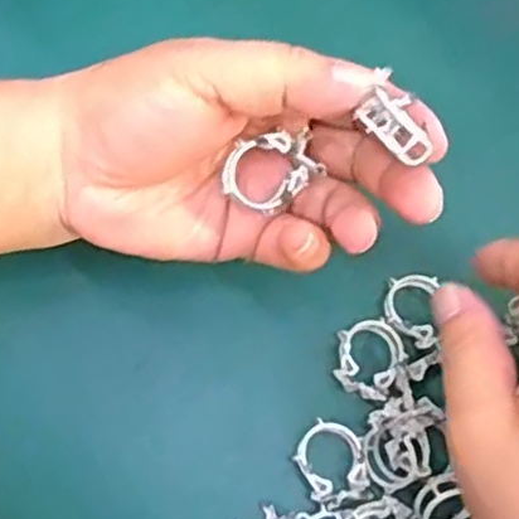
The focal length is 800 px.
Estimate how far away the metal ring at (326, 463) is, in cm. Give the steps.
Opposite edges: (320, 420), (320, 506)
Real size ~ 3.2 cm
Size in the image = 506 - 420 = 86 px
Depth = focal length * real size / size in the image = 800 * 3.2 / 86 = 29.8 cm
